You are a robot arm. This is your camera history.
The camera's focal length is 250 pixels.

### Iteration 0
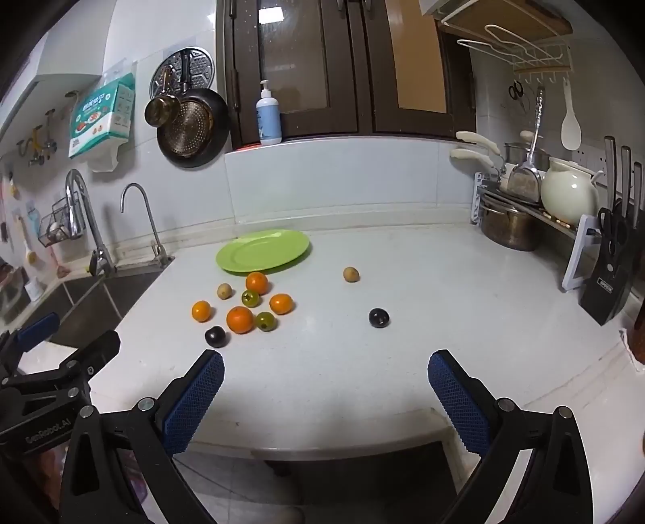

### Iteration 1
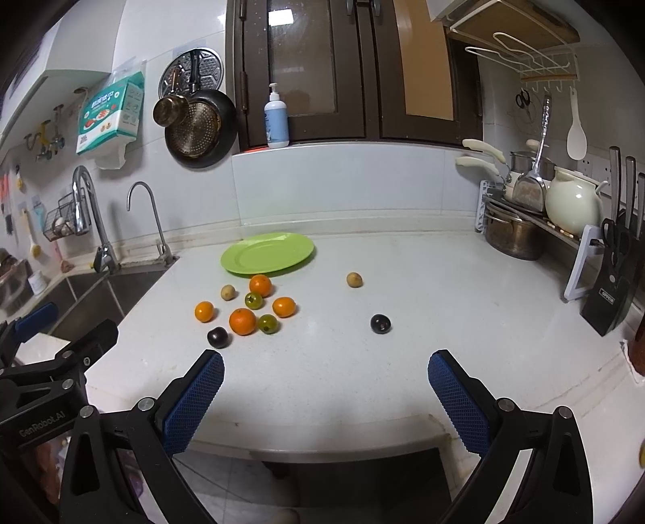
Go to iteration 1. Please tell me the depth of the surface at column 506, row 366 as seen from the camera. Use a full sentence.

The z-distance from the camera to the surface at column 506, row 366 is 0.247 metres.


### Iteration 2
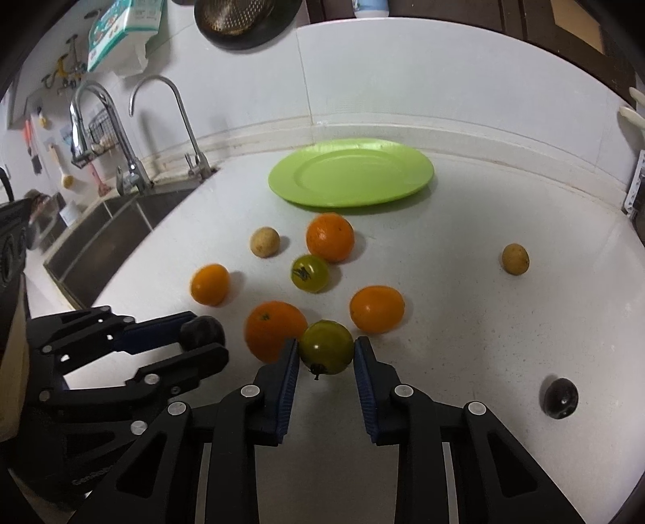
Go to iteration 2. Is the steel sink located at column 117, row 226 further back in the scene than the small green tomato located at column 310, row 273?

yep

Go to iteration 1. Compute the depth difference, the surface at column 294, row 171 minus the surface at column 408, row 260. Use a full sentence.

The camera's distance to the surface at column 294, row 171 is greater than its distance to the surface at column 408, row 260 by 0.082 metres.

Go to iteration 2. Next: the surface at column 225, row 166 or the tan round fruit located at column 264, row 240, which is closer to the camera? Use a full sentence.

Comparing the surface at column 225, row 166 and the tan round fruit located at column 264, row 240, the smaller distance from the camera belongs to the tan round fruit located at column 264, row 240.

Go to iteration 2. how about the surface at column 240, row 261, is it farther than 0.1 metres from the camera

yep

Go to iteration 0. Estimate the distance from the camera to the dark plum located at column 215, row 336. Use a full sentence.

The depth at the dark plum located at column 215, row 336 is 0.307 metres.

